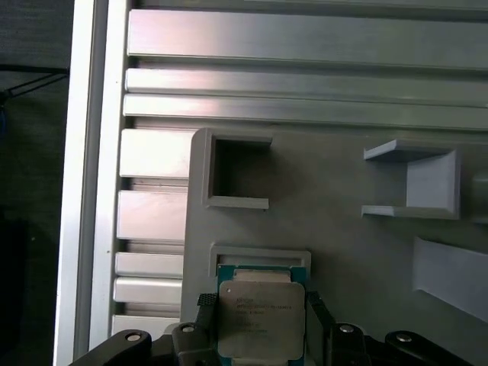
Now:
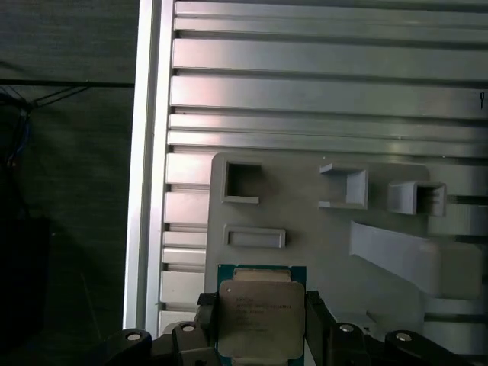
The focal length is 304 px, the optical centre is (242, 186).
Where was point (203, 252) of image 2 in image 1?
[179, 284]
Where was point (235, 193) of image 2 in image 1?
[228, 191]
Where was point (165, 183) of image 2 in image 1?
[120, 176]
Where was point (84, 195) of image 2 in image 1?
hidden
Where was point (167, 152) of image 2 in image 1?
[122, 127]
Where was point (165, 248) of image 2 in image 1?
[118, 278]
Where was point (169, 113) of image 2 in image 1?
[126, 66]
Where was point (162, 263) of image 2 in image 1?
[113, 301]
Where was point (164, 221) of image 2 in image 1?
[117, 236]
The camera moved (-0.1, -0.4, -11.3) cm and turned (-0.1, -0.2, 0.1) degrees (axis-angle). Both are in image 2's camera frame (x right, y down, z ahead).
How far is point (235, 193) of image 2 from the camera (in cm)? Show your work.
In image 1: (228, 191)
Lens distortion: small
Corrected for the turn = (228, 191) rotated by (0.1, 0.2, -0.1) degrees = (229, 190)
Disparity in x = 229 − 235 = -6 px, too small to triangulate
Depth by eye ≈ 30.0 cm
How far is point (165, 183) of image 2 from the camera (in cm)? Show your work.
In image 1: (120, 176)
Lens distortion: small
Corrected for the turn = (120, 176) rotated by (0.1, 0.2, -0.1) degrees = (121, 176)
Disparity in x = 121 − 165 = -44 px
Pixels from centre = 121 − 242 = -121 px
Depth = (focal length × move right − pixels from centre × move ahead) / disparity = (304 × (-0.1) − (-121) × (-11.3)) / (-44) = (-30.4 − 1367.3) / (-44) = -1397.7 / (-44) = 31.8 cm
